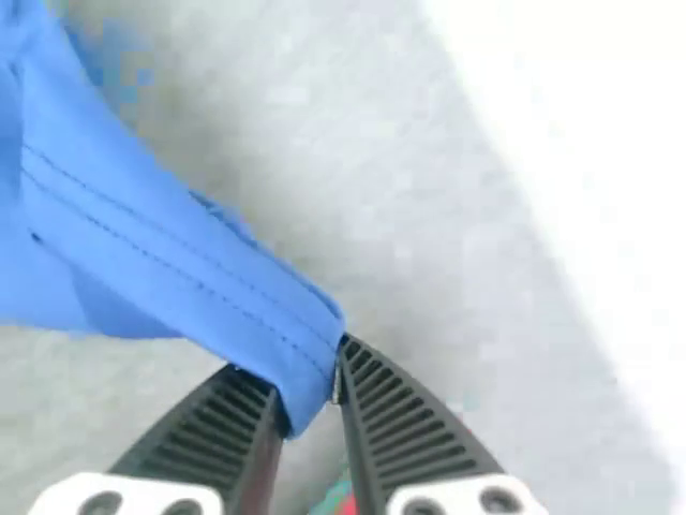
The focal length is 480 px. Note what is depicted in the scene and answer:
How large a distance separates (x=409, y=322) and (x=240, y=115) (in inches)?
8.25

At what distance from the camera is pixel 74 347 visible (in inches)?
11.29

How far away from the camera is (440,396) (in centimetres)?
41.6

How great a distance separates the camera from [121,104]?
0.306 meters

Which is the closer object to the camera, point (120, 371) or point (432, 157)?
point (120, 371)

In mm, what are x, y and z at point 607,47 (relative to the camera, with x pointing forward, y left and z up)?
(402, -211, 174)

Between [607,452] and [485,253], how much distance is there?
0.270 metres

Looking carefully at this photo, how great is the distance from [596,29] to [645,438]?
1.453ft

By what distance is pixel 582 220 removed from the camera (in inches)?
19.06

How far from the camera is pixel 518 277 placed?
468 millimetres

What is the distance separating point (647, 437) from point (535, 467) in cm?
18.2

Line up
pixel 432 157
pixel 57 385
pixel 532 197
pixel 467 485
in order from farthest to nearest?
pixel 532 197, pixel 432 157, pixel 57 385, pixel 467 485

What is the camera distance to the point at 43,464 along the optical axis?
275mm

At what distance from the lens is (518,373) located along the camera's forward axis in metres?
0.462

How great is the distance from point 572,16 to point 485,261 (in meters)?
0.219

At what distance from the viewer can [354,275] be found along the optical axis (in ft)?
1.250

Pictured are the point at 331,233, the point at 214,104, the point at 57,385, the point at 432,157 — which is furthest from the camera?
the point at 432,157

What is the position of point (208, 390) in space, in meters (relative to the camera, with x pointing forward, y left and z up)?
(0.102, 0.030, -0.028)

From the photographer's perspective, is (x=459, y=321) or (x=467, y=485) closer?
(x=467, y=485)

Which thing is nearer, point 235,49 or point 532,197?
point 235,49

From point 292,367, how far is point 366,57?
0.336 meters

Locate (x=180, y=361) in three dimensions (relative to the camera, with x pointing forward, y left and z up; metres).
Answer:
(0.315, 0.112, -0.067)

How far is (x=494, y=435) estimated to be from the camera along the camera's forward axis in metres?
0.444
